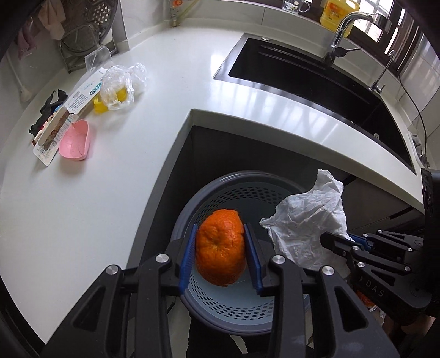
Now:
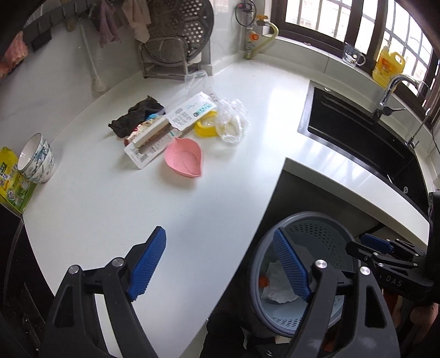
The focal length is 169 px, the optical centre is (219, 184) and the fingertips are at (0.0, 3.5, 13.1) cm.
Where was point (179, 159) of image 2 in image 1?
[75, 145]
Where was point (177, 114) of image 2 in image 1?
[75, 98]
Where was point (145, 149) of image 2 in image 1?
[50, 145]
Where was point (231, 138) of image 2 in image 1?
[117, 104]
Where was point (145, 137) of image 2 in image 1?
[46, 132]
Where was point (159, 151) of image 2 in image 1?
[60, 142]
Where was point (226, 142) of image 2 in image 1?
[115, 111]
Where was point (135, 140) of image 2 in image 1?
[39, 139]
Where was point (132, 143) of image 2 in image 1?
[37, 142]
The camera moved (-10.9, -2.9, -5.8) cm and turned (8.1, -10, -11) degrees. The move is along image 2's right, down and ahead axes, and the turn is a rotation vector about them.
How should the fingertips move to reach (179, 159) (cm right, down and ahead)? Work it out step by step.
Same point in image 1: (75, 145)
Lens distortion: too large to triangulate
Depth by eye ~ 29.6 cm
Right of the camera ~ -7.3 cm
Down from the camera ~ -4.5 cm
Offset = (right, down, depth) - fingertips = (-7.3, -4.5, 29.6) - (0.0, 3.5, 13.1) = (-7.3, -8.0, 16.5) cm
Would the fingertips close on that exact spot? no
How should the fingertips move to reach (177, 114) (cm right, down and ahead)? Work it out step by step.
Same point in image 1: (75, 98)
Lens distortion: too large to triangulate
Depth by eye ~ 31.2 cm
Right of the camera ~ -8.5 cm
Down from the camera ~ -14.1 cm
Offset = (right, down, depth) - fingertips = (-8.5, -14.1, 31.2) - (0.0, 3.5, 13.1) = (-8.5, -17.6, 18.1) cm
Would the fingertips close on that exact spot? no
